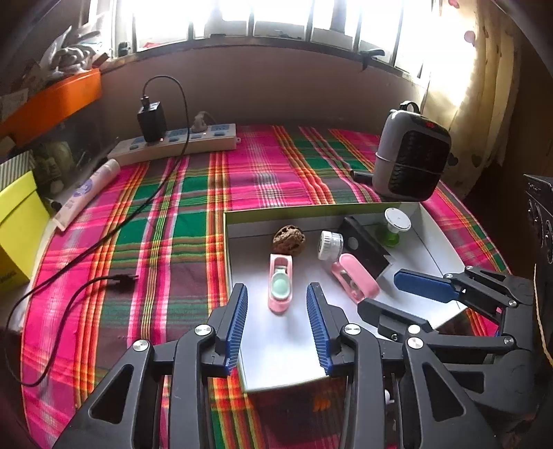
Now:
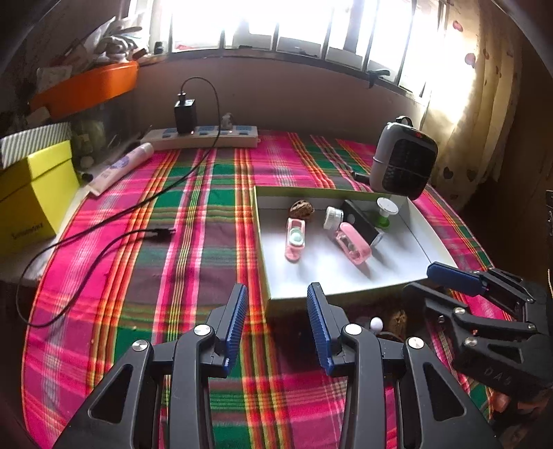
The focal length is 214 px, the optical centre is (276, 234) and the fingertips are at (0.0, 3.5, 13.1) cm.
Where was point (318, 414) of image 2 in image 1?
out of view
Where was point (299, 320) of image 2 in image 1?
[287, 397]
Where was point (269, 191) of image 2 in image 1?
[245, 216]
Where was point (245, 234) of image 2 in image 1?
[218, 277]
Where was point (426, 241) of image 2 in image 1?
[441, 255]
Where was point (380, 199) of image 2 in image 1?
[388, 210]
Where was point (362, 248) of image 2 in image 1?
[367, 289]
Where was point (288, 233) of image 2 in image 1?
[270, 276]
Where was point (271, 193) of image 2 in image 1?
[248, 219]
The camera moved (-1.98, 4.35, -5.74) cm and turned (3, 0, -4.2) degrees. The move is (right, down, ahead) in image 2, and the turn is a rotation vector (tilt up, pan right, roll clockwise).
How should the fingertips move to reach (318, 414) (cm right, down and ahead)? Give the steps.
Same point in image 1: out of view, so can't triangulate
Depth ≈ 11.7 cm
Right of the camera ≈ 3.2 cm
Down from the camera ≈ 13.7 cm
From the fingertips = (right, down, depth) - fingertips = (3.2, 13.7, 11.7) - (0.0, 3.5, 13.1) = (3.2, 10.2, -1.4) cm
If I closed now, would that point be between the fingertips? no
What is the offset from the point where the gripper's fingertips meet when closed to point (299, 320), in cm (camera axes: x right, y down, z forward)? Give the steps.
Same point in image 1: (287, 397)
Lens distortion: too large to triangulate
Depth ≈ 17.3 cm
Right of the camera ≈ 2.0 cm
Down from the camera ≈ 7.4 cm
From the fingertips = (right, down, depth) - fingertips = (2.0, 7.4, 17.3) - (0.0, 3.5, 13.1) = (2.0, 3.9, 4.2) cm
If I closed now, would that point be between the fingertips? no
